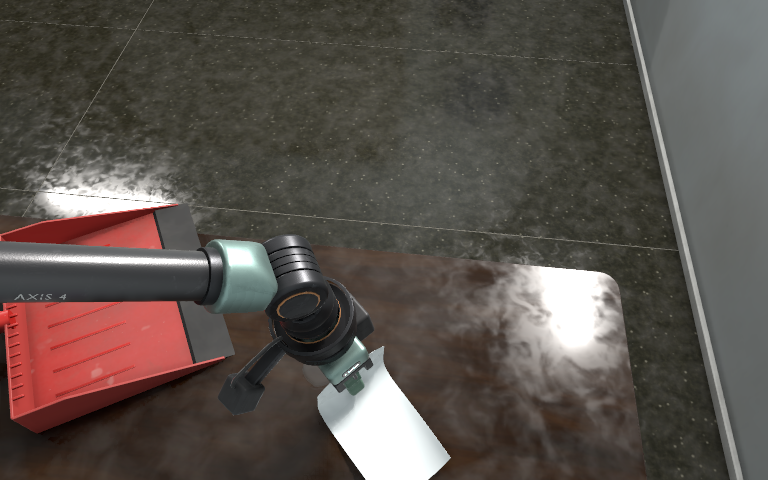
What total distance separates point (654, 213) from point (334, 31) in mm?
1299

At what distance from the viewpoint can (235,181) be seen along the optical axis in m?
1.687

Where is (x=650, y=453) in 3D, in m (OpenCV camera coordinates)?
(0.589, 0.472, 1.236)

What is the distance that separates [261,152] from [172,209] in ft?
3.385

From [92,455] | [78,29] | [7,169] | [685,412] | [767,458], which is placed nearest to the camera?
[92,455]

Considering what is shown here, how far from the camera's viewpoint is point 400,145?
5.815 ft

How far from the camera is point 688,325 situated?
1414 millimetres

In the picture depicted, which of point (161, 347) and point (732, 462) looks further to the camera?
point (732, 462)

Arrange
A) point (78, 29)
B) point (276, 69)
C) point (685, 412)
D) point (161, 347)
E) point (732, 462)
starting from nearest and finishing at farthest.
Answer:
point (161, 347), point (732, 462), point (685, 412), point (276, 69), point (78, 29)

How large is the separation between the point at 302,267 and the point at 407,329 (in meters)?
0.308

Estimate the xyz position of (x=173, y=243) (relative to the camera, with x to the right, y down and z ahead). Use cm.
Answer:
(-27.1, 0.5, 72.1)

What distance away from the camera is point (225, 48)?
205.3cm

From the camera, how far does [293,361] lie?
63.5 centimetres

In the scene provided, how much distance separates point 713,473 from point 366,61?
5.244ft

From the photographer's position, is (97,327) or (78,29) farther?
(78,29)

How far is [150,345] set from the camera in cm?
64.2

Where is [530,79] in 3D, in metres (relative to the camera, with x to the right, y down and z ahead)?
(0.511, -0.560, 1.954)

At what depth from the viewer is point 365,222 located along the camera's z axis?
159.9 centimetres

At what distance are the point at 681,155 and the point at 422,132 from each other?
0.764m

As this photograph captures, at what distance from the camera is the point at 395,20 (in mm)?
2151

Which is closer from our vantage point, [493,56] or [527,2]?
[493,56]

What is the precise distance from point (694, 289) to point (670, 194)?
1.056 feet

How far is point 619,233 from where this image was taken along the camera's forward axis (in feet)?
5.173
